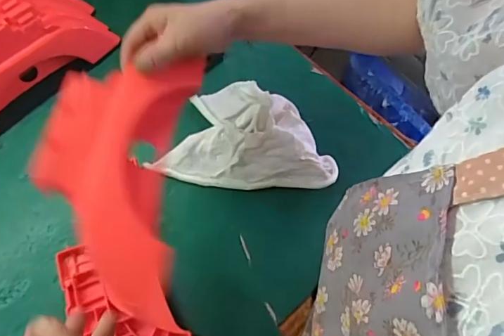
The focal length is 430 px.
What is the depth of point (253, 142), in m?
0.495
